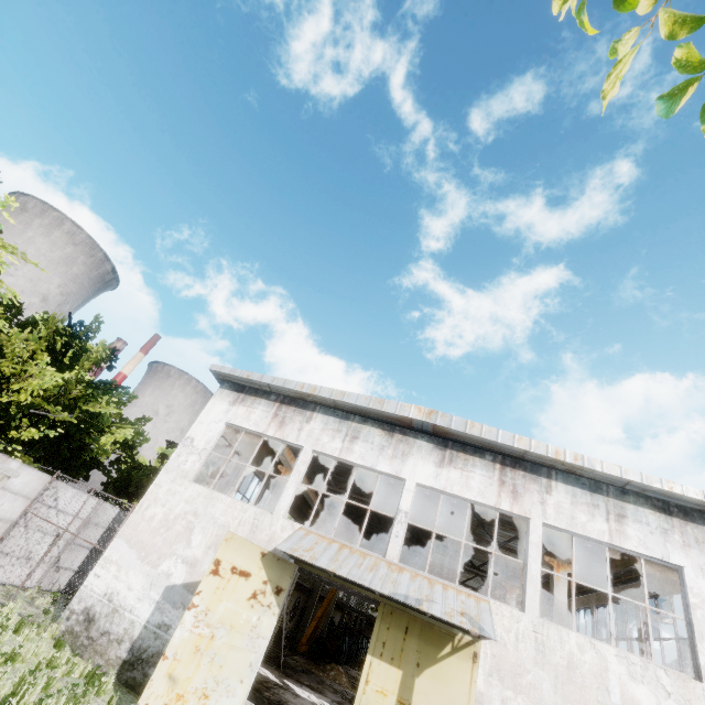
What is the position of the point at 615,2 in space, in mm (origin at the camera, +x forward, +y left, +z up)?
(1575, -1174, 1563)

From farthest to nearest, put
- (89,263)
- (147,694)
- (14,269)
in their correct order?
(89,263)
(14,269)
(147,694)

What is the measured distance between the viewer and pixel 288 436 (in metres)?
14.2

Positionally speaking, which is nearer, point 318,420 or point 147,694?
point 147,694

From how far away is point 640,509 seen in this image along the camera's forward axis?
11.2m

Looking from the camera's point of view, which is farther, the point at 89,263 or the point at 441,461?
the point at 89,263

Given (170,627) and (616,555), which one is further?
(616,555)

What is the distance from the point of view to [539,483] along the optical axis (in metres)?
12.1

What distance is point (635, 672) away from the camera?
29.4ft

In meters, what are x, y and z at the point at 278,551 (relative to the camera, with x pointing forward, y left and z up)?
(11.58, 2.44, -6.53)

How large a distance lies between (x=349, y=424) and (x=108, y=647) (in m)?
9.94

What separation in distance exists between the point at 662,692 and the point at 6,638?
1660cm

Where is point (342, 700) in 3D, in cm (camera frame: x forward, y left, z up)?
(1748, 52, -1724)

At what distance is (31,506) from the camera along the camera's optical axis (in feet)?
45.2

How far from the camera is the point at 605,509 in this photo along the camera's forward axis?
11344 millimetres

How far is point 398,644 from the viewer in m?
9.77

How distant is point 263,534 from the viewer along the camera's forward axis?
11945mm

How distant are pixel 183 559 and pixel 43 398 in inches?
363

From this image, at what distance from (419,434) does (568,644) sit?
7.04 m

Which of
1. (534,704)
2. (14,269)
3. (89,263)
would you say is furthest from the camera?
(89,263)

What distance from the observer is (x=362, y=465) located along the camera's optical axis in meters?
13.1

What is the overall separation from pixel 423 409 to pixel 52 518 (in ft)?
52.5

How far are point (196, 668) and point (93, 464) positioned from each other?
13.6m
